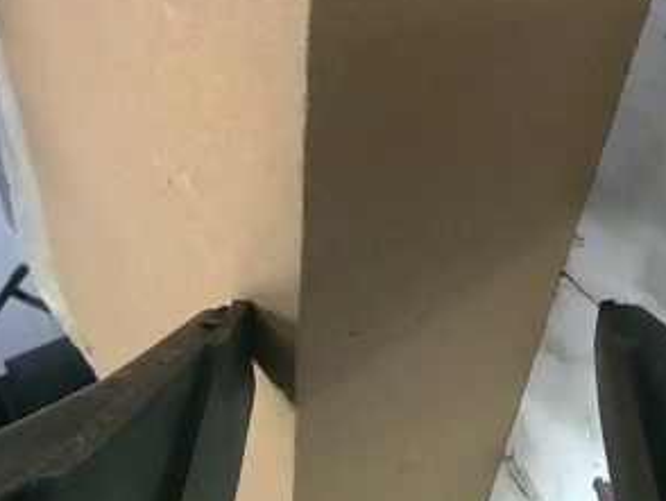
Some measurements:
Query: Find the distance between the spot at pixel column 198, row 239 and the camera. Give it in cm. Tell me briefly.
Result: Depth: 16.2 cm.
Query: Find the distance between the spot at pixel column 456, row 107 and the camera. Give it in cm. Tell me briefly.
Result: Depth: 12.2 cm.
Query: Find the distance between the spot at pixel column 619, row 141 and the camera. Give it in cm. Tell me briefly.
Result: Depth: 14.7 cm.
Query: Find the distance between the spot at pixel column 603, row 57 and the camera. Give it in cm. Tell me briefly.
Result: Depth: 13.4 cm.
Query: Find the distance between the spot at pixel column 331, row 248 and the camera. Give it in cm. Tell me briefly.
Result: Depth: 12.6 cm.
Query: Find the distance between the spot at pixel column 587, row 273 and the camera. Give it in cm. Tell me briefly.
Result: Depth: 16.8 cm.
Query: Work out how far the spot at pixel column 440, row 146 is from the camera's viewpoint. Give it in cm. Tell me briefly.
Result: Maybe 12.5 cm.
